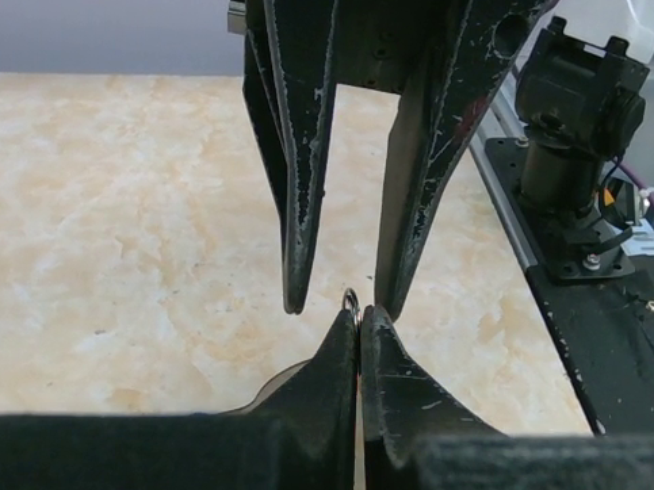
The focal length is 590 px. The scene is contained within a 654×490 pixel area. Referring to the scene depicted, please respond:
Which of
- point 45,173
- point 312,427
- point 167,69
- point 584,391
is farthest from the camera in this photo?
point 167,69

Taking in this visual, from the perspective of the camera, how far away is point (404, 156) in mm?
155

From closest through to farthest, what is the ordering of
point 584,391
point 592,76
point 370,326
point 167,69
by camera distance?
point 370,326 < point 584,391 < point 592,76 < point 167,69

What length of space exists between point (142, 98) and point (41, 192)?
0.585ft

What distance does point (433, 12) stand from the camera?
150 mm

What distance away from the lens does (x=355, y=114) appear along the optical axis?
2.045 feet

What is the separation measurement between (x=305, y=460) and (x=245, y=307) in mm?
375

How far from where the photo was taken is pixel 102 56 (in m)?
0.71

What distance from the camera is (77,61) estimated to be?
2.346ft

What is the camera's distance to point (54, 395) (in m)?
0.35

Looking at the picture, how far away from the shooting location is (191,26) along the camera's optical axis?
2.275 feet

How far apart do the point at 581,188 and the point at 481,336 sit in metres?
0.16

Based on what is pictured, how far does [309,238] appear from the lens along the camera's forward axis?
0.482ft

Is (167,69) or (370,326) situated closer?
(370,326)

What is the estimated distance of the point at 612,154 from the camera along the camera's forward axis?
16.78 inches

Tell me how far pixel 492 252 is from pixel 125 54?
506 millimetres

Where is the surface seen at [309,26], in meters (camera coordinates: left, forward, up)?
(0.004, 0.126, 0.047)

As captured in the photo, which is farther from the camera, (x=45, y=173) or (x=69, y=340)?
(x=45, y=173)

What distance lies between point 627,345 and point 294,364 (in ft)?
0.75

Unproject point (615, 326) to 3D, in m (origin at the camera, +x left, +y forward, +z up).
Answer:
(-0.205, 0.401, -0.058)

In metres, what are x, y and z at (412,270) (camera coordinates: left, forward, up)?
(-0.022, 0.152, -0.007)

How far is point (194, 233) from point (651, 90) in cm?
58.8

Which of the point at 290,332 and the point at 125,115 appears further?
the point at 125,115
